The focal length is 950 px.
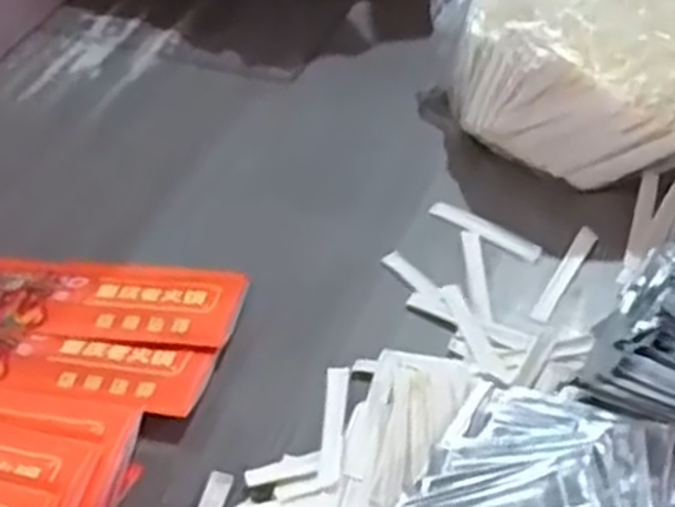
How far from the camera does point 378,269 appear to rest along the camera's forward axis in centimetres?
67.6

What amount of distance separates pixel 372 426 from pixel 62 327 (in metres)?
0.225

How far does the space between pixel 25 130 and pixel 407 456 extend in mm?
432

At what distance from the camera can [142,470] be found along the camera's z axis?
57.8cm

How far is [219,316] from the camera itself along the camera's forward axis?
65.0 cm

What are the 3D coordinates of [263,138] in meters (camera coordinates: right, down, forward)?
(-0.059, -0.097, 0.795)

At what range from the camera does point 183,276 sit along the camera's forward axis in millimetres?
676

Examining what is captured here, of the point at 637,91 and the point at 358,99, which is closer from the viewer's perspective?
the point at 637,91

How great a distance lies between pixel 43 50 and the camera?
0.871 metres

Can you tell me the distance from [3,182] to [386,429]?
378 mm

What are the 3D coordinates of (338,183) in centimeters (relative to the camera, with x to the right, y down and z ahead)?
(0.2, -5.6, 75.7)

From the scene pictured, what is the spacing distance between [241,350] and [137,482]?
113 millimetres

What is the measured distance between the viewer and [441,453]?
0.546m

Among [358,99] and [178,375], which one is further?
[358,99]

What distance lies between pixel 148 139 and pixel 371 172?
0.187 meters

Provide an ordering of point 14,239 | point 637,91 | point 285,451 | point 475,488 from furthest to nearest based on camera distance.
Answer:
point 14,239 → point 637,91 → point 285,451 → point 475,488

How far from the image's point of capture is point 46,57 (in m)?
0.867

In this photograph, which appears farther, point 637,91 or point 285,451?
point 637,91

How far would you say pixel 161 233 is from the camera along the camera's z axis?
751 mm

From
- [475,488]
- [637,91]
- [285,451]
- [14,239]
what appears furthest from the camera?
[14,239]

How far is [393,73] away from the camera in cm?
81.5

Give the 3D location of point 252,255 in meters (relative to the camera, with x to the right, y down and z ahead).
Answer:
(-0.063, 0.001, 0.738)
